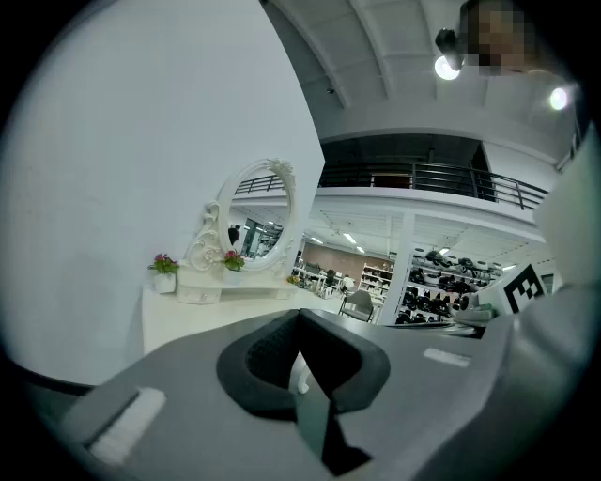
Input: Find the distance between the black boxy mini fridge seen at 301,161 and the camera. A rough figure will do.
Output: not in frame
